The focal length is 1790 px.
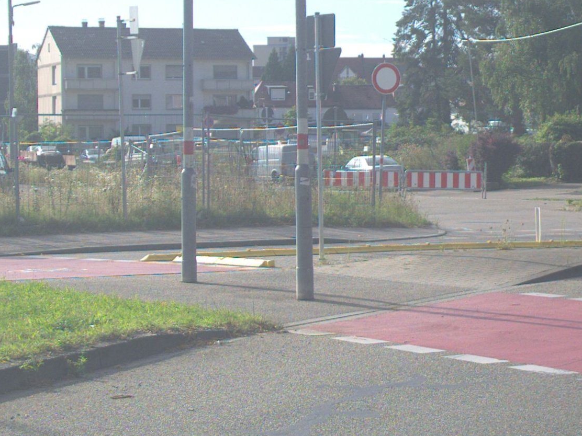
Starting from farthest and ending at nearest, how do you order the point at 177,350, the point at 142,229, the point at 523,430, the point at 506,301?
the point at 142,229, the point at 506,301, the point at 177,350, the point at 523,430

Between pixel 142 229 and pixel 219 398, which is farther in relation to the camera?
pixel 142 229

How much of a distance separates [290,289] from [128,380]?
7.11 metres

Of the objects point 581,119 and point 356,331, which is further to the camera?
point 581,119

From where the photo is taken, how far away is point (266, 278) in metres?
20.2

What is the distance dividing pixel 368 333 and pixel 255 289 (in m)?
4.33

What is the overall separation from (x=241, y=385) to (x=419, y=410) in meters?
1.49

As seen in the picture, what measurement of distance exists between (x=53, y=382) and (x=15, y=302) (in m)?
4.47

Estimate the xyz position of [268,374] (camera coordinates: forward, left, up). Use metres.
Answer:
(12.09, 0.15, -1.05)

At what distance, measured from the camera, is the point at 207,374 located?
1208 cm

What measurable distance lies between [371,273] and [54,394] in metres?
10.2

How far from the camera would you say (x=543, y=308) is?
663 inches

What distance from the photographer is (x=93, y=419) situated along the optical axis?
10049mm

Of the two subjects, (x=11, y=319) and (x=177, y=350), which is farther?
(x=11, y=319)

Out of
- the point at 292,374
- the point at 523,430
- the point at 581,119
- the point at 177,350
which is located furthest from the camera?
the point at 581,119

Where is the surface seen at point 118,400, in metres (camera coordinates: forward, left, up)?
(10.85, 1.04, -1.09)

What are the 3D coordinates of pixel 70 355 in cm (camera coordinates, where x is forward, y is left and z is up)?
(1187, 145, -90)

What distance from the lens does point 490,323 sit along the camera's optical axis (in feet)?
50.3

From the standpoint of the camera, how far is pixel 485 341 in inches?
553

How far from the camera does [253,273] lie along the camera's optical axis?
21081 mm

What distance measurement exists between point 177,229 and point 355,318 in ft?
47.1

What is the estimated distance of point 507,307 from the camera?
17088 millimetres

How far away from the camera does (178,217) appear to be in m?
30.8
